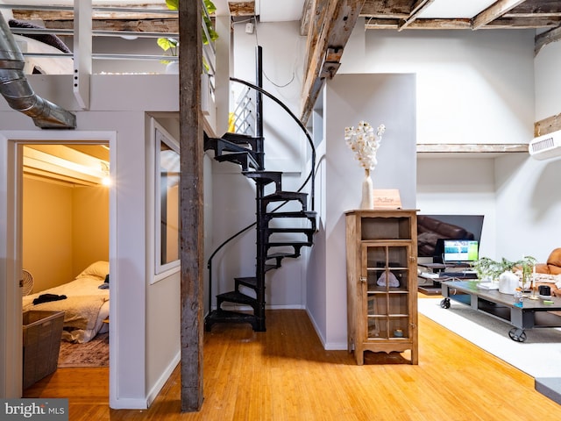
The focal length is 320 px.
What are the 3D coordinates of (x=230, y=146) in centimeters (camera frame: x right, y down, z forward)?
(-54, -69, 347)

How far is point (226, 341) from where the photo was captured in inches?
145

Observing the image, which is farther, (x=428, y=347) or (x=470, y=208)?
(x=470, y=208)

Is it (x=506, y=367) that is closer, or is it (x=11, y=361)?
(x=11, y=361)

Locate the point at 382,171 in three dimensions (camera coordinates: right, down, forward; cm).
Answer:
(110, -42, 345)

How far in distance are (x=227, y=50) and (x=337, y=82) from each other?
3.91 feet

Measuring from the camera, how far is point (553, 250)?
530 centimetres

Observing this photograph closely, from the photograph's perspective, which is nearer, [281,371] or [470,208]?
[281,371]

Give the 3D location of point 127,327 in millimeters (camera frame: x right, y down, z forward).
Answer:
(-1116, 854, 2332)

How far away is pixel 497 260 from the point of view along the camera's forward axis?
645 centimetres

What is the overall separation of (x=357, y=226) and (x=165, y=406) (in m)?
2.15

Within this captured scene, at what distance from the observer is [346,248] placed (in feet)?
11.1

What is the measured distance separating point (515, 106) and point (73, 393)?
757 cm

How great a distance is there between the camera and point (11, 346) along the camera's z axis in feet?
7.62

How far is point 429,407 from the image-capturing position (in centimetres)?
231

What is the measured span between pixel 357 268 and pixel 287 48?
387cm

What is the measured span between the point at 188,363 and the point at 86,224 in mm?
4654

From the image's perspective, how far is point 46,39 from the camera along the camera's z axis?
3.41 m

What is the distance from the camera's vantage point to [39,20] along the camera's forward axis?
5.17 metres

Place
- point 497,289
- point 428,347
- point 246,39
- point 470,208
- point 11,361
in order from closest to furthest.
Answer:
1. point 11,361
2. point 428,347
3. point 497,289
4. point 246,39
5. point 470,208

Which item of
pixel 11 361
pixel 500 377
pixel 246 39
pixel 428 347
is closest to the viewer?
pixel 11 361

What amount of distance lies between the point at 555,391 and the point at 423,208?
5910 mm

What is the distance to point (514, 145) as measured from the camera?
583 cm
